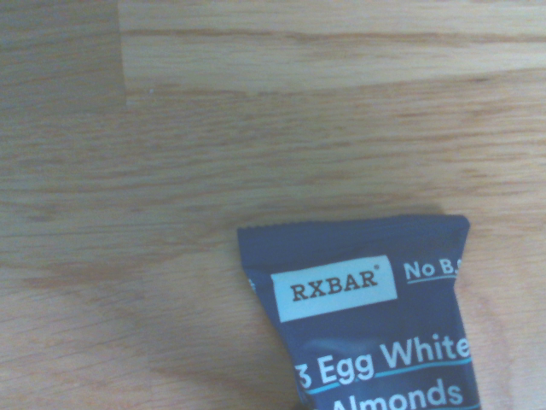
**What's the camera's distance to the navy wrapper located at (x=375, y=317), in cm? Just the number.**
14.2

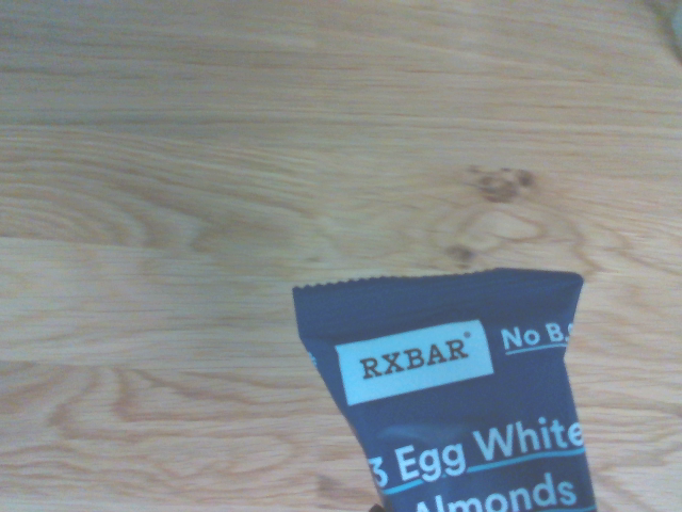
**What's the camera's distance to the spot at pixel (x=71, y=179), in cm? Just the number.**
27.9

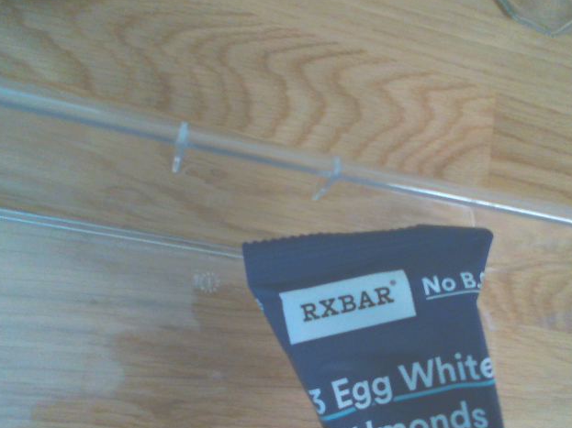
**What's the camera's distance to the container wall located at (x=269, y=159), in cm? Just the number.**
21.4

